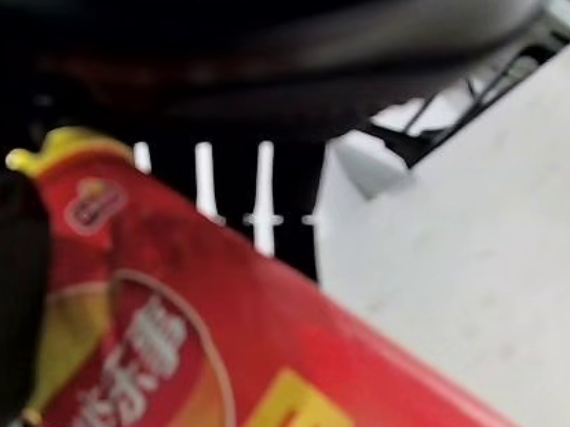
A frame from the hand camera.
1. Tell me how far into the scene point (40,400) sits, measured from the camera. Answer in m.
0.071 m.
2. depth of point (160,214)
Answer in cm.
7.6 cm.
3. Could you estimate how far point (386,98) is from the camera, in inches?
2.7 in.
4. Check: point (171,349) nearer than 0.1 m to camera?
Yes.
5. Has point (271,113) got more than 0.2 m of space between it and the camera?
No.
